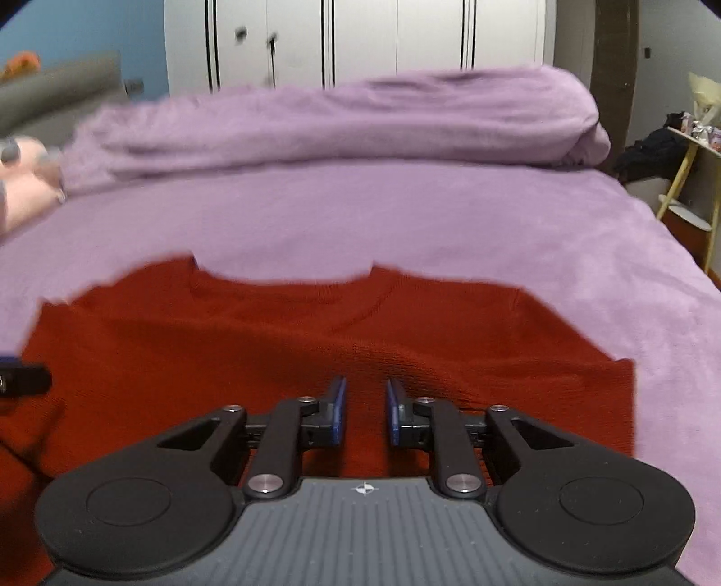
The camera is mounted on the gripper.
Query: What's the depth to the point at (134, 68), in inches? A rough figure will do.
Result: approximately 54 in
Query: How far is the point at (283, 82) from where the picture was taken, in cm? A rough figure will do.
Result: approximately 168 cm
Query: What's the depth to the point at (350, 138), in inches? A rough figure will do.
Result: approximately 20 in
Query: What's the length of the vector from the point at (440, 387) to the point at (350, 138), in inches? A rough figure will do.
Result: approximately 19 in
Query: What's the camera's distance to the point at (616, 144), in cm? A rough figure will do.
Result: approximately 205 cm
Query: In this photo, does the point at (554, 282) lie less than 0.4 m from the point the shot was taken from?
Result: yes
